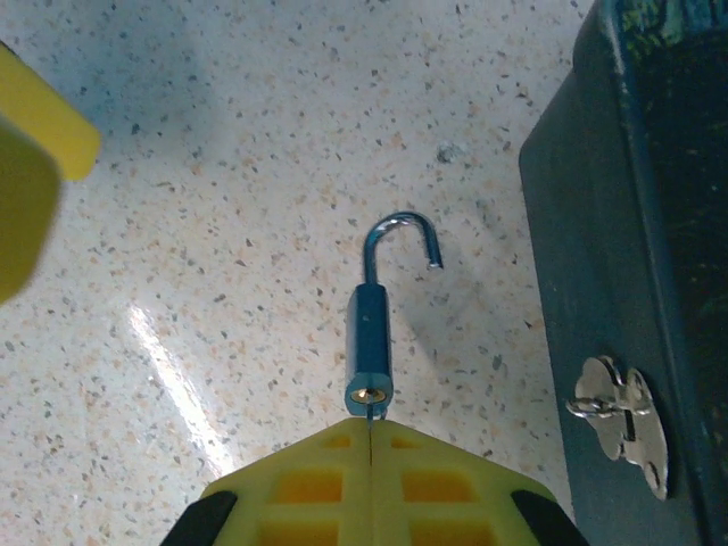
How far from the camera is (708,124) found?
7.4cm

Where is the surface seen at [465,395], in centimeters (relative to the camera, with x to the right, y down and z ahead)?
(3.3, 3.9, 14.6)

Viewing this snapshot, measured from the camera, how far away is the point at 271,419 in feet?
0.496

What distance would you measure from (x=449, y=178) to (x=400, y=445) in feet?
0.329

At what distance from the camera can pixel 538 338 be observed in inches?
5.71

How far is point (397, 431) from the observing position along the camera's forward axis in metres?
0.083

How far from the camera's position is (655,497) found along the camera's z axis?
0.082 metres

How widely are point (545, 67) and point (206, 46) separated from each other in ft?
0.408

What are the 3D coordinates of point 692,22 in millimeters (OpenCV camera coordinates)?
(56, -44, 76)

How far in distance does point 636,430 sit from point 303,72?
15.0cm

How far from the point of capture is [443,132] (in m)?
0.155

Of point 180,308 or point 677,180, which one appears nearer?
point 677,180

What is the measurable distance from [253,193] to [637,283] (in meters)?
0.124

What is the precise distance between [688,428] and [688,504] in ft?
0.041

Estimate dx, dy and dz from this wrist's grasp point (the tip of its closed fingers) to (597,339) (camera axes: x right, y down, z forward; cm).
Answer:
(5.2, -2.0, 0.8)

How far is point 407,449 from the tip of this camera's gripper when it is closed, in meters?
0.019

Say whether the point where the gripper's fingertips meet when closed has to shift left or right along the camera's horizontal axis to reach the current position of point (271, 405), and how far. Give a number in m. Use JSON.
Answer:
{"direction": "left", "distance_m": 0.034}

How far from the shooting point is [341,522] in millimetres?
57

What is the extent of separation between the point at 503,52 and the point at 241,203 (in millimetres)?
107

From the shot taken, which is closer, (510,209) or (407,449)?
(407,449)

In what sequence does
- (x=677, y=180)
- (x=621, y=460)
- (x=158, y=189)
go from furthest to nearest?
(x=158, y=189)
(x=621, y=460)
(x=677, y=180)

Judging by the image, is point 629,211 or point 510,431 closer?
point 629,211

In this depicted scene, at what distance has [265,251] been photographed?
157mm

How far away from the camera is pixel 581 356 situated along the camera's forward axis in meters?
0.114

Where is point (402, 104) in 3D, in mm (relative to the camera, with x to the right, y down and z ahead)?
(13, -61, 157)

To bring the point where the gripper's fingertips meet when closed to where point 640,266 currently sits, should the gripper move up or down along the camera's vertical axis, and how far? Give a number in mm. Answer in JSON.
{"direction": "up", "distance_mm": 36}

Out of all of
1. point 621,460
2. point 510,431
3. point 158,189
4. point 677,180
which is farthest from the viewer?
point 158,189
